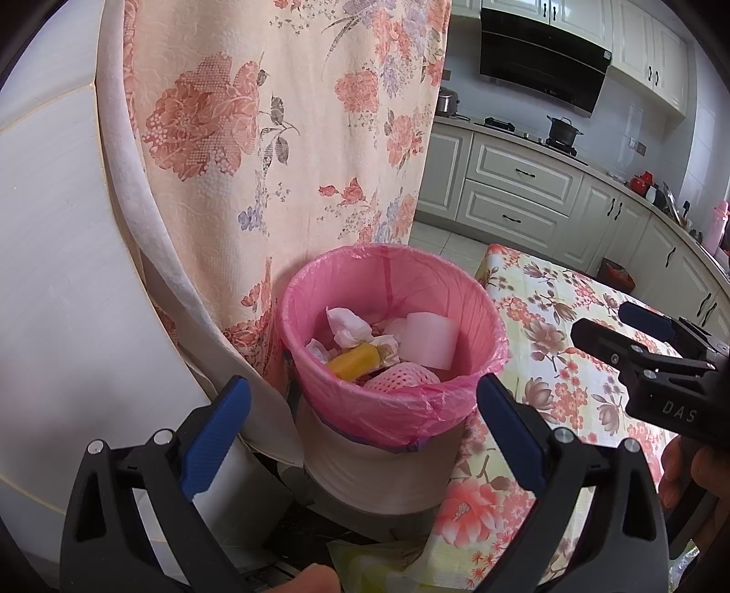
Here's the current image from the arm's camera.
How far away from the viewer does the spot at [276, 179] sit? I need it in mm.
The camera is 269 millimetres from the spot at [276, 179].

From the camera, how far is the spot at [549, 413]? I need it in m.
Around 0.275 metres.

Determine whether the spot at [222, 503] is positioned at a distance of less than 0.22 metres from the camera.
No.

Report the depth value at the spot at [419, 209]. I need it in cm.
I'd say 190.4 centimetres.

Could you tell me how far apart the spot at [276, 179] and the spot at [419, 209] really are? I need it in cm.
Best guess: 178.4 centimetres.

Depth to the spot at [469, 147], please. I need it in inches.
Depth: 57.9 inches.

